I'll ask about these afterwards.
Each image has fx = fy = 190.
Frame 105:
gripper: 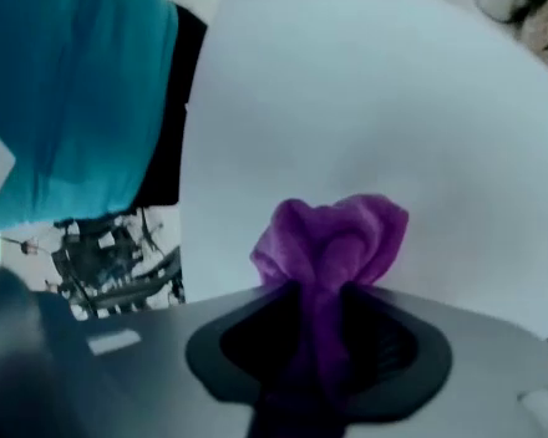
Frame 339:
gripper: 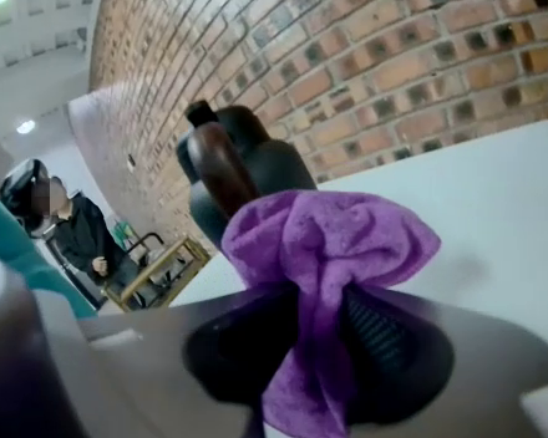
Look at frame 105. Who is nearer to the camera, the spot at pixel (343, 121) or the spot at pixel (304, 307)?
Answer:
spot at pixel (304, 307)
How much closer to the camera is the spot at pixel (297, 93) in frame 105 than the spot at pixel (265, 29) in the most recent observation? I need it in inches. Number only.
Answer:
6.7
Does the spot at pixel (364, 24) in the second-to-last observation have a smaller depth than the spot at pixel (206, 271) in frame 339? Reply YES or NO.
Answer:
YES.
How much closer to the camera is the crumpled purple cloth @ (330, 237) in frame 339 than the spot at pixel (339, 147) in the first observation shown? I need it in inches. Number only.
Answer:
2.2
